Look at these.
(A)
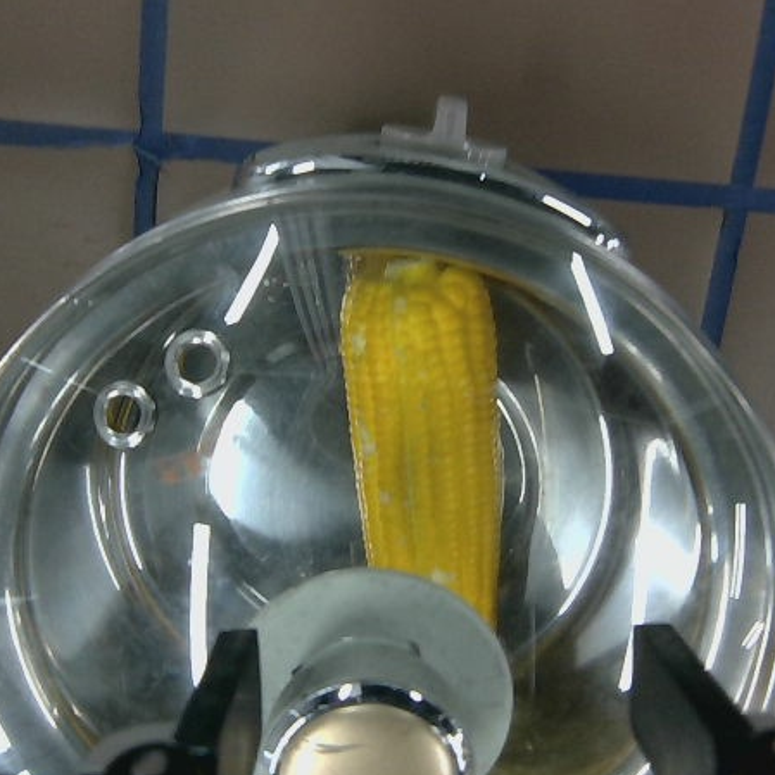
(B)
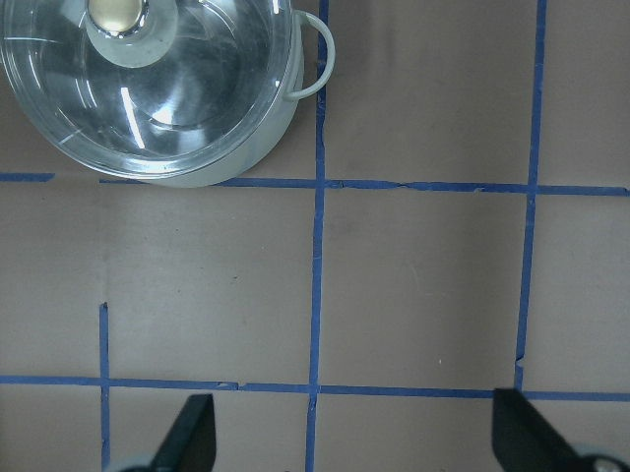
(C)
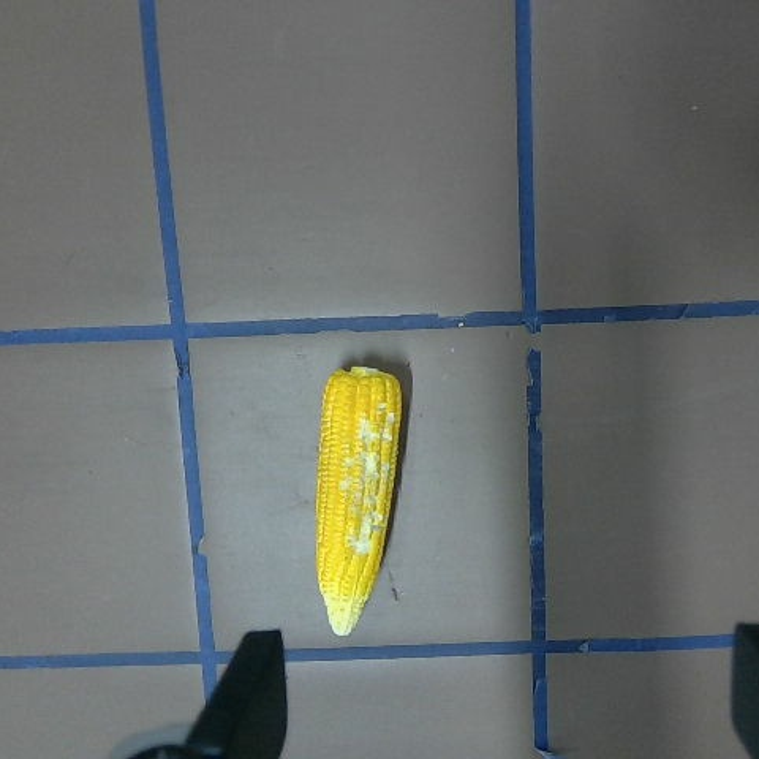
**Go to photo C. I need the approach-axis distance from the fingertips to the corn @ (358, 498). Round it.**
31 cm

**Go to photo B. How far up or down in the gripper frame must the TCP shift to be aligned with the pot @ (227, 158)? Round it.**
up: 10 cm

